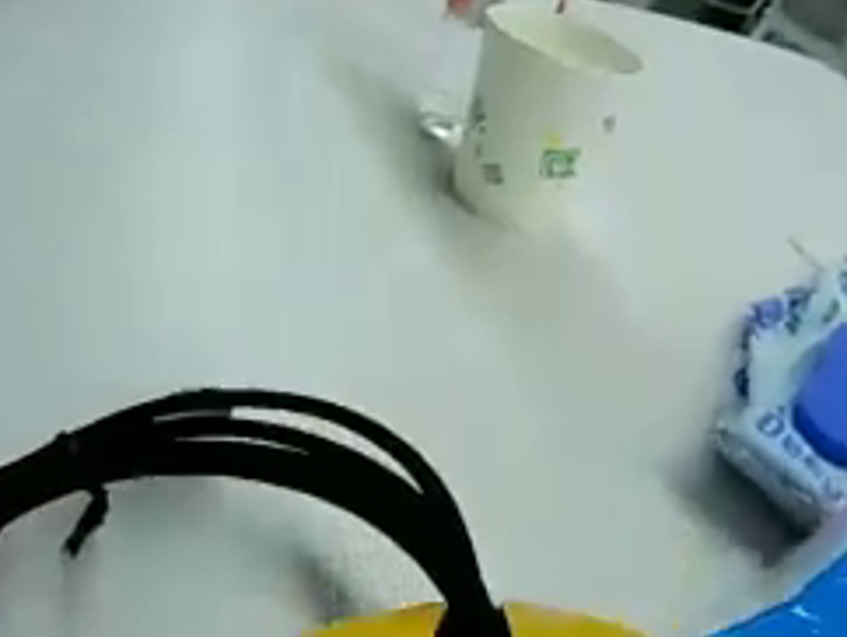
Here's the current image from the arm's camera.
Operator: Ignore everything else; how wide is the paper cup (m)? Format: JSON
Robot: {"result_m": 0.057}
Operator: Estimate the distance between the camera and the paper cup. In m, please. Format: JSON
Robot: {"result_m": 0.285}
